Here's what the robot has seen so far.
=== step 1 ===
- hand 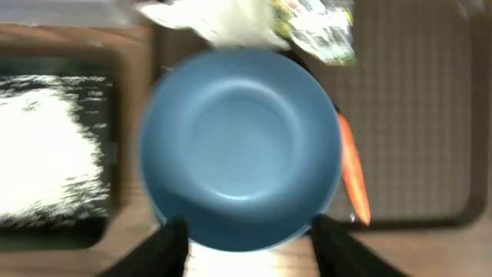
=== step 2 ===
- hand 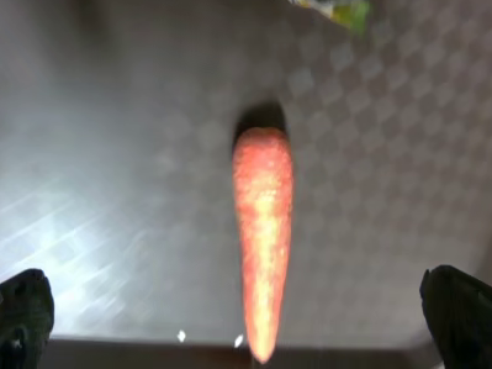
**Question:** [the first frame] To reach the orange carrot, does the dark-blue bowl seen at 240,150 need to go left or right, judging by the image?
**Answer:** Right

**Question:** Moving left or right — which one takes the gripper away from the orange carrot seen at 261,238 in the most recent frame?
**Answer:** Left

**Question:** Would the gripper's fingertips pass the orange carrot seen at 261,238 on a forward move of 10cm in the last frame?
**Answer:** Yep

